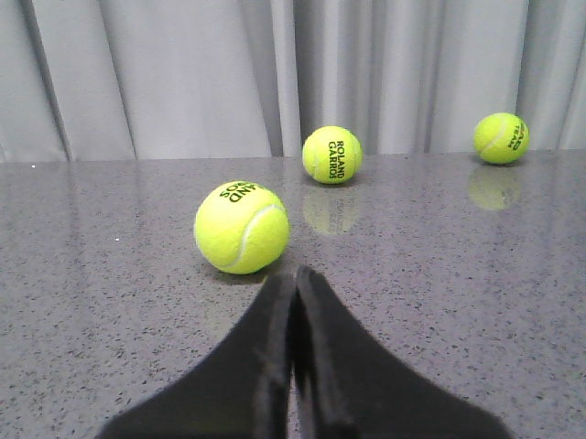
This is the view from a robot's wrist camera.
- Ignore everything else; how wide is the tennis ball at (241, 224)?
[A] 3.6 centimeters
[B] 6.8 centimeters
- B
